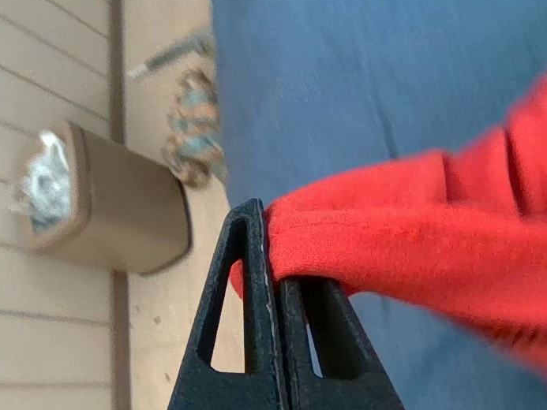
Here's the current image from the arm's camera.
- What's the distance to the spot at pixel (200, 87) from the camera position?
a. 45.0 inches
b. 11.8 inches
c. 88.1 inches
d. 23.0 inches
- a
- What's the distance to the small waste bin at pixel (102, 207) from the camera position?
a. 58.4 inches
b. 23.0 inches
c. 36.6 inches
- c
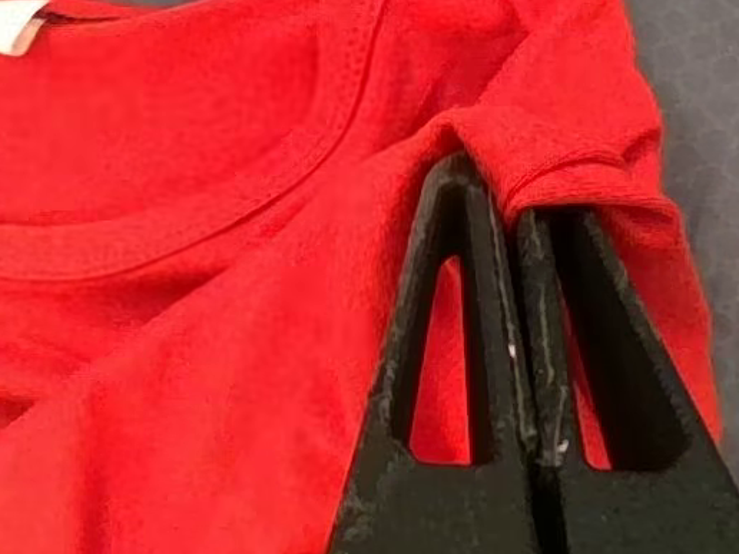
- What's the distance to the spot at pixel (680, 83) from the camera position?
a. 2.8 inches
b. 8.0 inches
c. 4.7 inches
- b
- What's the distance to the spot at pixel (719, 151) from the camera position?
a. 7.8 inches
b. 12.4 inches
- a
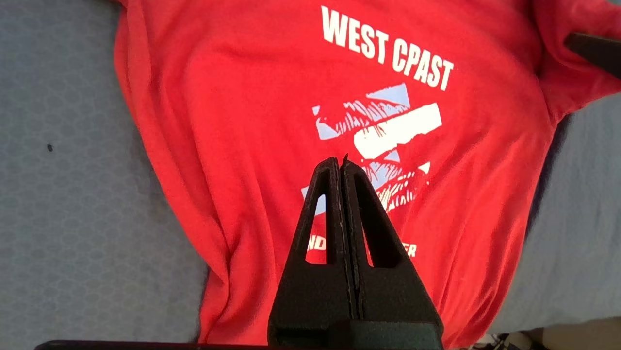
- What's the distance to the garment at pixel (242, 122) from the camera position?
a. 12.2 inches
b. 18.8 inches
c. 28.8 inches
d. 8.0 inches
- d
- What's the distance to the spot at pixel (142, 99) from the camera position?
a. 1.3 inches
b. 3.9 inches
c. 2.3 inches
d. 6.6 inches
- d
